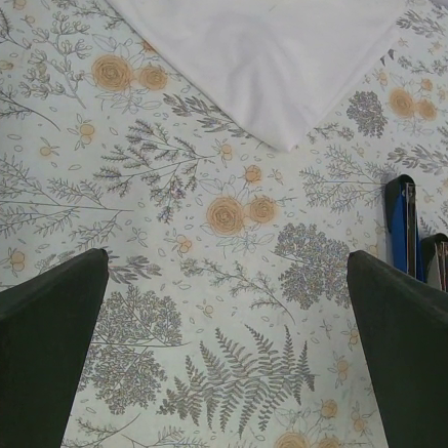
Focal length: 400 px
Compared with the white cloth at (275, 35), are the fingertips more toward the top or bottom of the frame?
bottom
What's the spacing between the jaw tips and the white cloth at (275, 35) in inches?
14.7
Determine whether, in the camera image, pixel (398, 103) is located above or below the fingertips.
above
